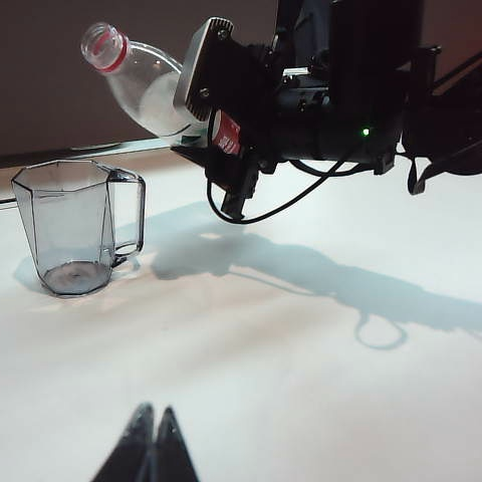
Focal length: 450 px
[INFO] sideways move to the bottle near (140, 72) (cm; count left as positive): 4.3
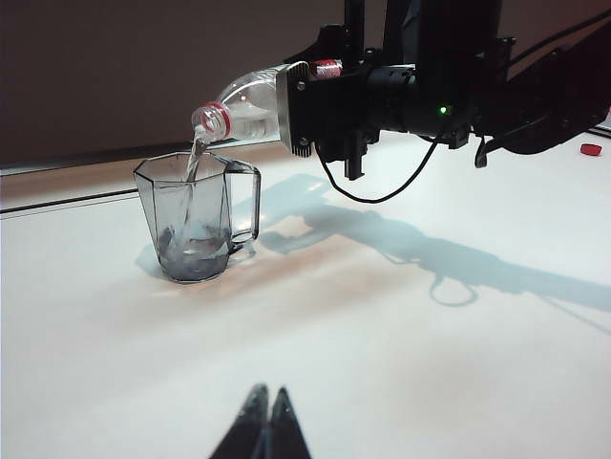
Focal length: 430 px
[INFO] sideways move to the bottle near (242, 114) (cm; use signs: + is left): 5.6
